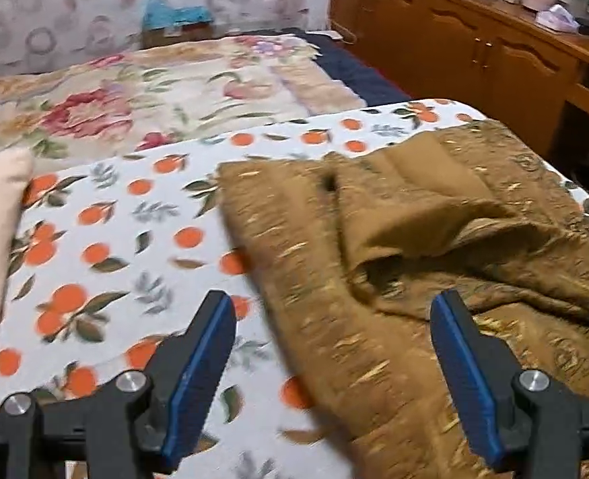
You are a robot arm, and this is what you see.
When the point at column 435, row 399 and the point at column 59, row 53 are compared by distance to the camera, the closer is the point at column 435, row 399.
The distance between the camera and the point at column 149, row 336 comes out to 23.5 centimeters.
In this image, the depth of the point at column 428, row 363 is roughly 18.4 centimeters.
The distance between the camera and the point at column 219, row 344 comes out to 10.5 centimeters.
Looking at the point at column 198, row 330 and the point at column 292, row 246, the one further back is the point at column 292, row 246.
